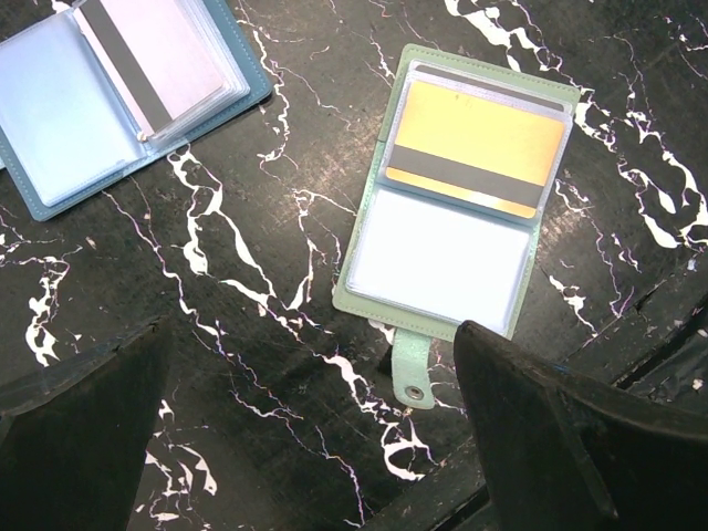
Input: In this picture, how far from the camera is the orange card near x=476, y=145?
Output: 267mm
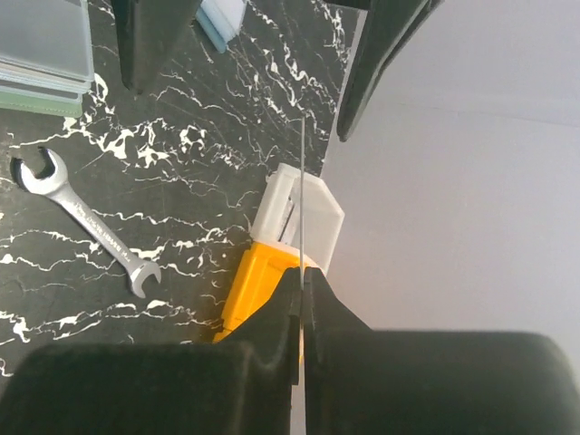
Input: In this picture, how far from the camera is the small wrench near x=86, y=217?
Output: 334mm
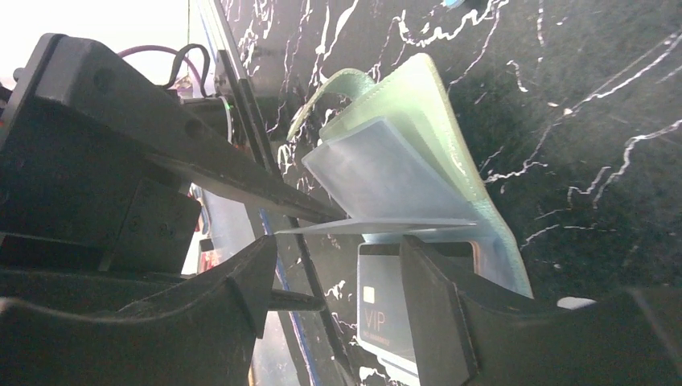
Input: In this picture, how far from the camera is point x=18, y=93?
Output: 97mm
